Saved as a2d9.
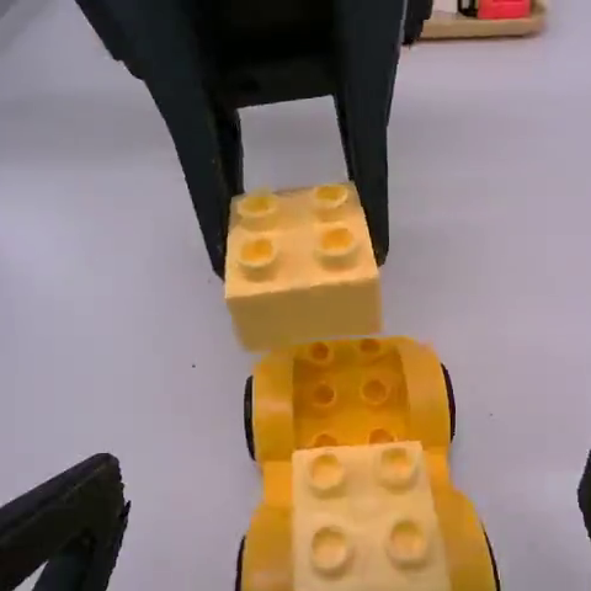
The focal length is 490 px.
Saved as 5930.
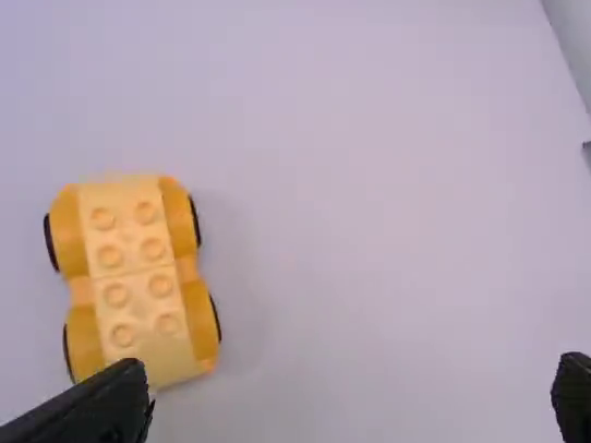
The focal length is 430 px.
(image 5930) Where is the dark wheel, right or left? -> Left.
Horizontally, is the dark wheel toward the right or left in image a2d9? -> Right.
